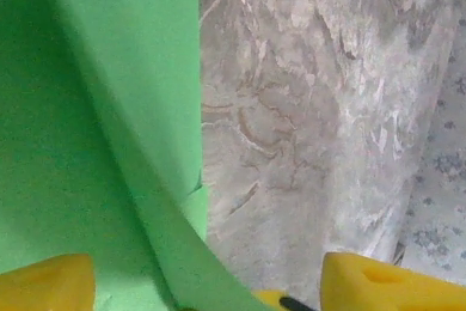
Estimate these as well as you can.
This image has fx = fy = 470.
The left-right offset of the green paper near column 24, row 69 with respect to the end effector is 4.3 centimetres to the left.
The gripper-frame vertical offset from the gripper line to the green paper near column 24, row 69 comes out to 3.1 centimetres up.
